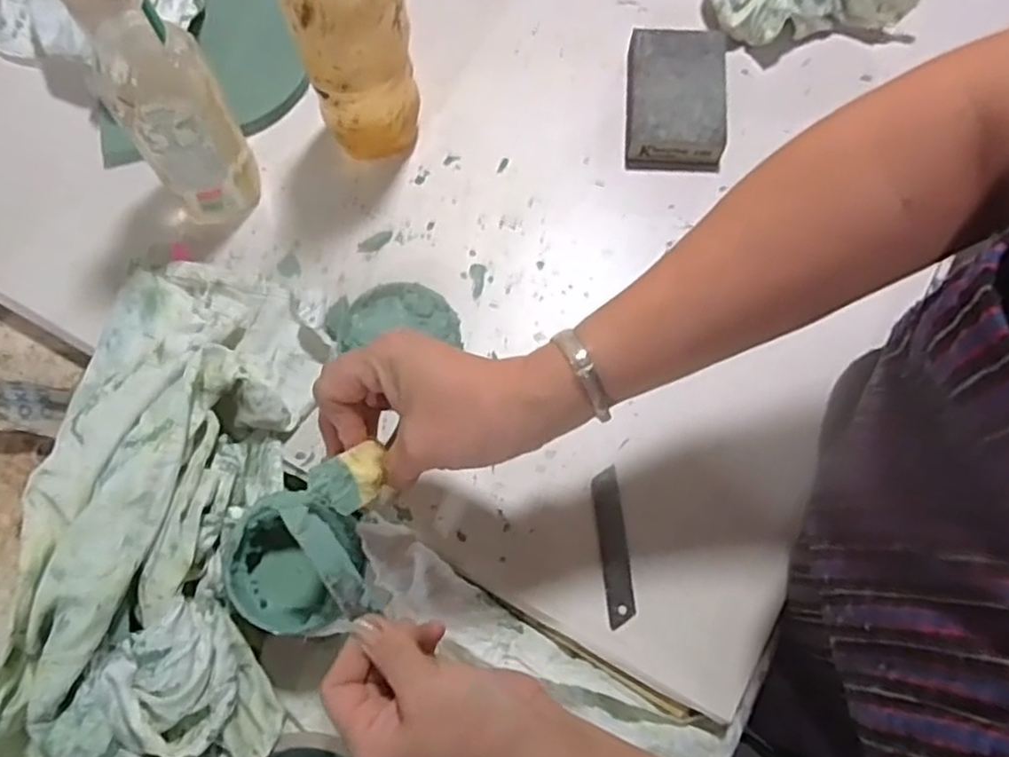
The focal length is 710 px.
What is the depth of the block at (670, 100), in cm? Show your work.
Endpoints: (675, 29), (675, 170)
Physical size ≈ 10.5 cm
Size in the image = 170 − 29 = 141 px
Distance = focal length × physical size ÷ size in the image = 710 × 10.5 ÷ 141 = 52.9 cm
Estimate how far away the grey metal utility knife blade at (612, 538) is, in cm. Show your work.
Endpoints: (602, 470), (624, 624)
Physical size ≈ 9.9 cm
Size in the image = √((624 − 602)² + (624 − 470)²) = 156 px
Distance = focal length × physical size ÷ size in the image = 710 × 9.9 ÷ 156 = 45.1 cm
